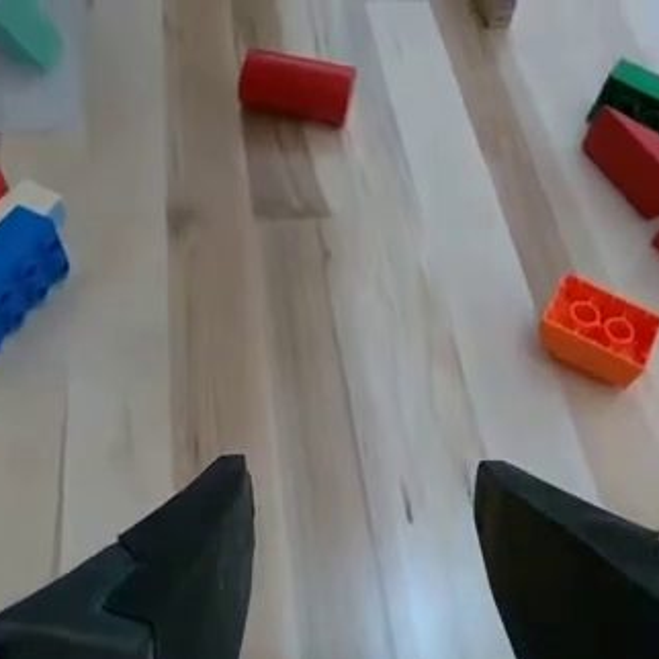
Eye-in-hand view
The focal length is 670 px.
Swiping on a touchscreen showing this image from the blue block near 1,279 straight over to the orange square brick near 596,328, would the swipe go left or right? right
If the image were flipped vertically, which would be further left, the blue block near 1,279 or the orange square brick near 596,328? the blue block
